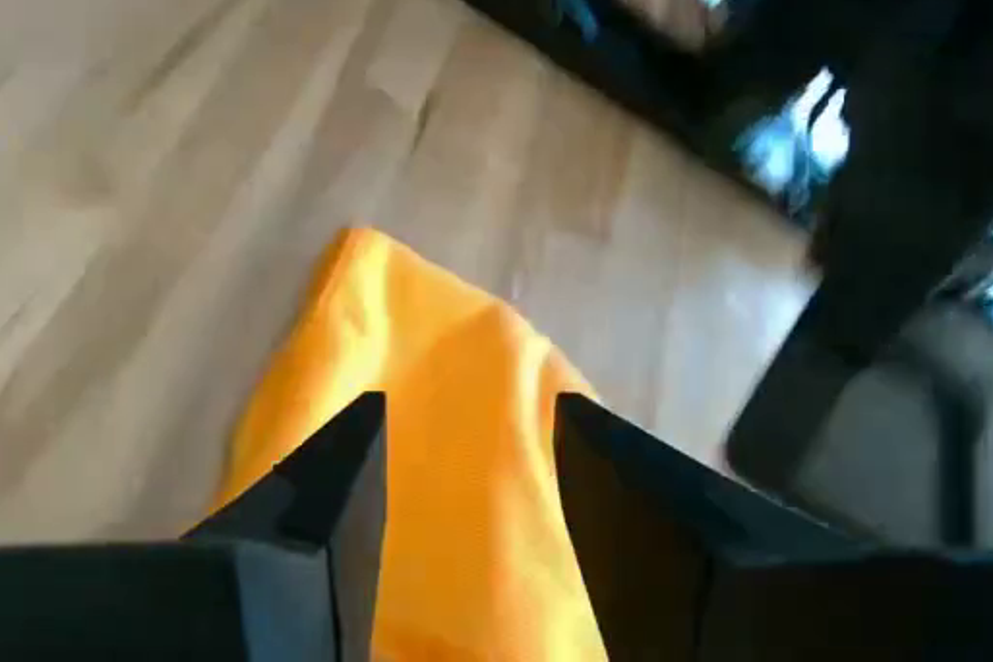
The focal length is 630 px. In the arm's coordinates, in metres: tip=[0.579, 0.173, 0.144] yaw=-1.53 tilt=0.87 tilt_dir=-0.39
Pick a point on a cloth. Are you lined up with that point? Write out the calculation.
Cloth: at (401, 333)
Spot straight below the gripper: (273, 507)
Gap right in the picture ≈ 0.043 m
Gap up in the picture ≈ 0.071 m
Picture right, in the arm's axes = (cos(yaw), sin(yaw)) = (cos(-1.53), sin(-1.53)) = (0.041, -0.999)
Picture up, in the arm's axes = (-sin(yaw), cos(yaw)) = (0.999, 0.041)
Move = gap right × picture right + gap up × picture up = 0.043 × (0.041, -0.999) + 0.071 × (0.999, 0.041) = (0.073, -0.040) m
New position = tip + move = (0.579, 0.173) + (0.073, -0.040) = (0.652, 0.133) m
Distance to move = √(0.073² + (-0.040)²) = 0.083 m
Lined up (within 0.02 m)? 0.083 ≥ 0.02, so no
